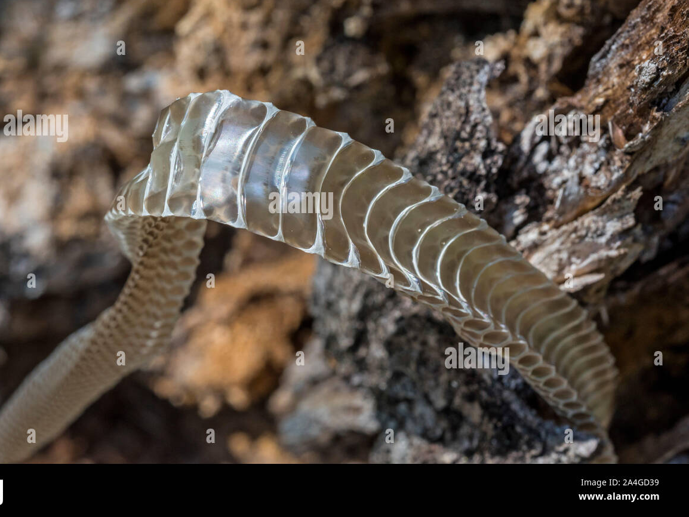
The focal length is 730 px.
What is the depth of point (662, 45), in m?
0.108
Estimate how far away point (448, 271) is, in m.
0.099
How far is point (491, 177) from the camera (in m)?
0.130
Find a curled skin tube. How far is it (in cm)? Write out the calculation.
Position in the image: (327, 226)
Endpoints: (122, 249), (583, 310)
Apparent size = √((583 - 122)² + (310 - 249)²) = 465 px
Physical size ≈ 6.5 cm
Distance = focal length × physical size / apparent size = 730 × 6.5 / 465 = 10.2 cm
